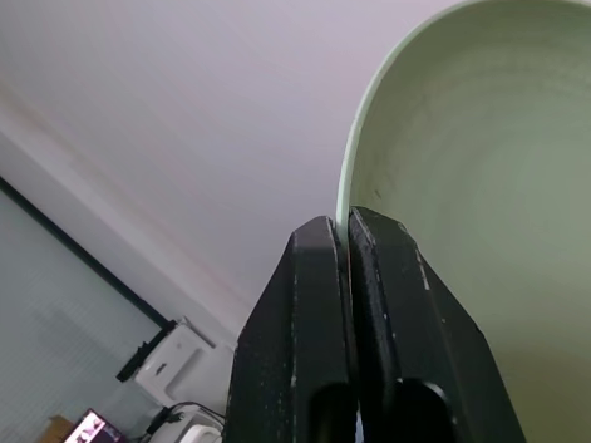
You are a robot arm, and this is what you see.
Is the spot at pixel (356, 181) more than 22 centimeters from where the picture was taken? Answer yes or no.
no
